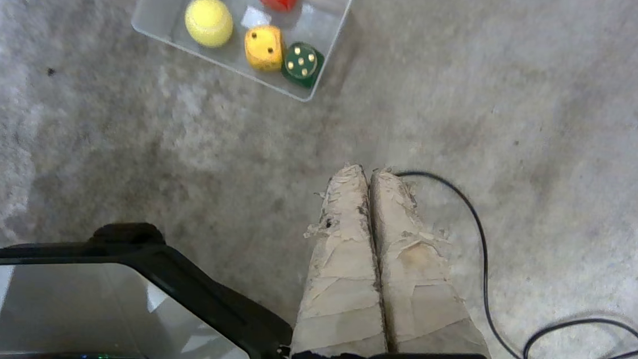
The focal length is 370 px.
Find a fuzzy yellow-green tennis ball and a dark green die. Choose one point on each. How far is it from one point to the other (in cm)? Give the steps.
Fuzzy yellow-green tennis ball: pixel (209, 21), depth ≈ 50.2 cm
Dark green die: pixel (303, 62), depth ≈ 50.7 cm
Offset in the image plane ≈ 14.0 cm
Depth offset = 50.7 − 50.2 = 0.5 cm
Distance = √(offset in the image plane² + depth offset²) = √(14.0² + 0.5²) = 14.0 cm
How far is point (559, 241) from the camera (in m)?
0.569
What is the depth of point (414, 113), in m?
0.558
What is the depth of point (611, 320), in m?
0.571
